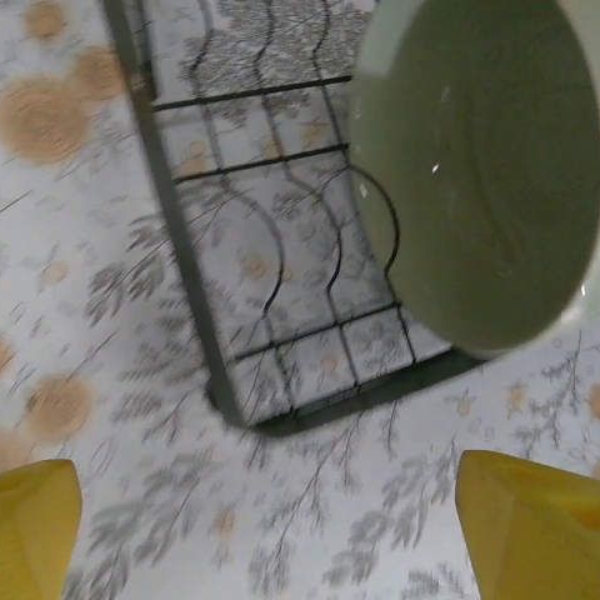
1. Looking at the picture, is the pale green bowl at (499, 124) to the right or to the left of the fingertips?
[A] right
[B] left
A
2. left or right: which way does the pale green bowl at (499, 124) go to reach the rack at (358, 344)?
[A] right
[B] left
B
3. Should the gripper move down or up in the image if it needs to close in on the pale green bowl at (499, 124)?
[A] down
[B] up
B
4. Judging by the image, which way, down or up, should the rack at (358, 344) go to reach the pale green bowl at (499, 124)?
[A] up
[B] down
A
